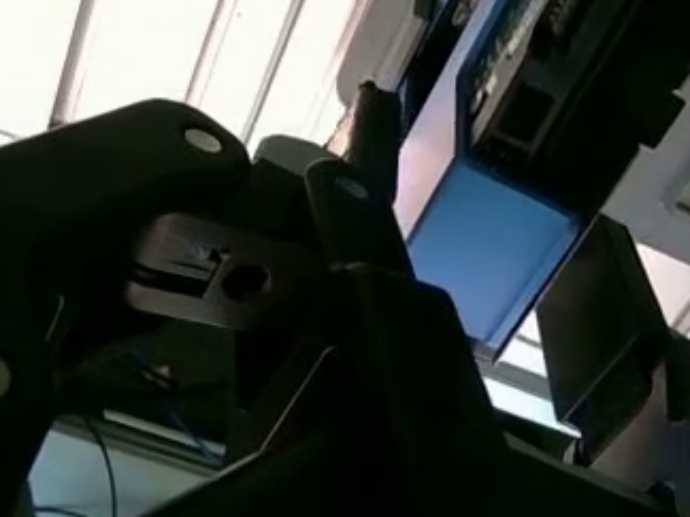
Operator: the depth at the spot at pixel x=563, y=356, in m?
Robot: Roughly 0.136 metres.
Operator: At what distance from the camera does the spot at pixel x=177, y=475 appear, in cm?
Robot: Maybe 133.8 centimetres.
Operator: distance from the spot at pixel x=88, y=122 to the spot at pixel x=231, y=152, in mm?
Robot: Around 17 millimetres, point to point.
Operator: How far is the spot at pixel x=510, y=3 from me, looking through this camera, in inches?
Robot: 5.6 inches.
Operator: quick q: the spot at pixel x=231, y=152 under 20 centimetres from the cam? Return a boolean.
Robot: True
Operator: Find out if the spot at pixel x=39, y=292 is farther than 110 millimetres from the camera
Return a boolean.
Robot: False
